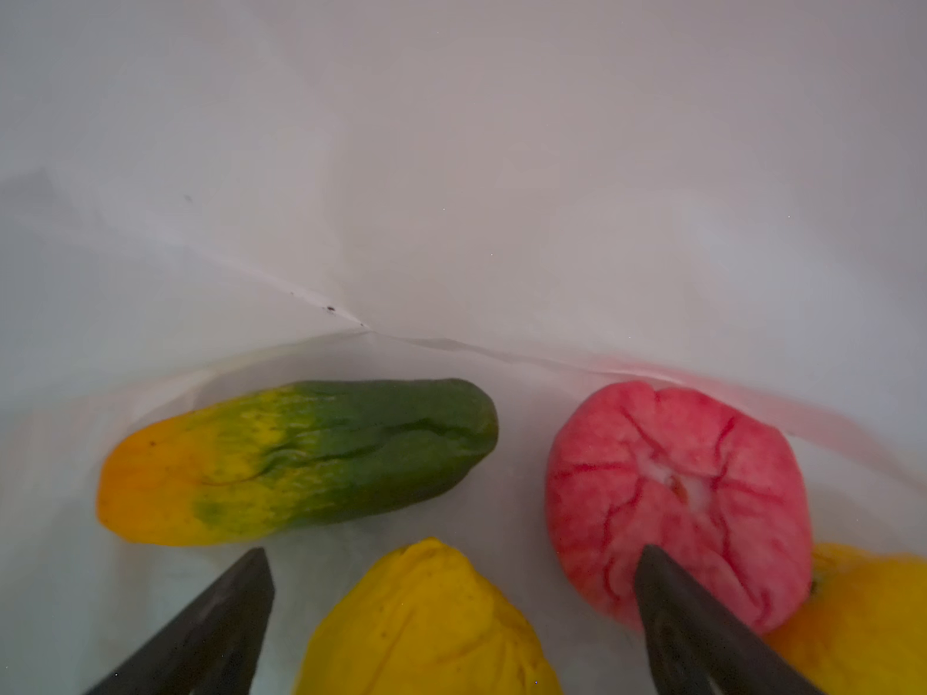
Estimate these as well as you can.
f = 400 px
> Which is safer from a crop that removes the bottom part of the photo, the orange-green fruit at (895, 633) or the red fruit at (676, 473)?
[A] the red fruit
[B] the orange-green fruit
A
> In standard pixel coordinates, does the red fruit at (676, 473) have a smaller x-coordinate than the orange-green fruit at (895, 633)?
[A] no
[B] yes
B
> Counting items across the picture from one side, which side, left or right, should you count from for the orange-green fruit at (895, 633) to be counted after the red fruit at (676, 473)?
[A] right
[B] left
B
